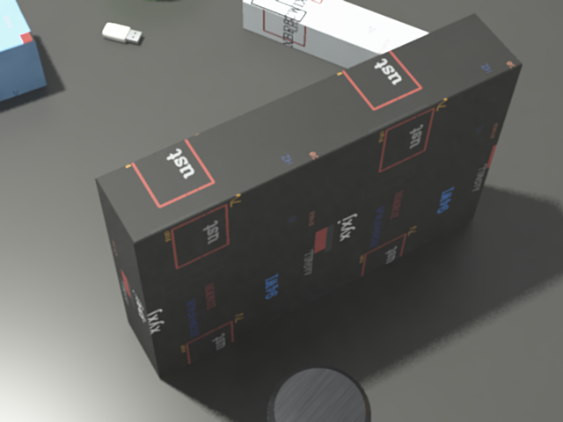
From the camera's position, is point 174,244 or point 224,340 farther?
point 224,340

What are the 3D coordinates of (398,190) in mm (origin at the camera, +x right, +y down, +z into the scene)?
(87, -15, 757)

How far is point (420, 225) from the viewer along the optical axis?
82.5cm

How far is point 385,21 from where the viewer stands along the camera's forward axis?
950mm

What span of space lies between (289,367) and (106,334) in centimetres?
14.7

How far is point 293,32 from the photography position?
0.96m

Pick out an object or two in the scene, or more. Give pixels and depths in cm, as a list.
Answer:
- USB stick (121, 33): 97.4 cm

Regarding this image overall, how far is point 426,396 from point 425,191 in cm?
15.7

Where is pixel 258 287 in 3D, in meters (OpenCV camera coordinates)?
(-0.017, 0.056, 0.756)

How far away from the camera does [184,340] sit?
2.490 feet

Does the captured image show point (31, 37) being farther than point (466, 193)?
Yes

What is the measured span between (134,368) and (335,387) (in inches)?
7.97

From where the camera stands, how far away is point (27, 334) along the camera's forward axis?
807 mm

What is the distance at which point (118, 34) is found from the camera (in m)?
0.97

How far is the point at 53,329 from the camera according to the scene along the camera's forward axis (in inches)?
31.88

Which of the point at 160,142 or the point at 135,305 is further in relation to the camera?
the point at 160,142

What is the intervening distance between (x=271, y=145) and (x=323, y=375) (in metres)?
0.15

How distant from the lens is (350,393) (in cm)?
65.3
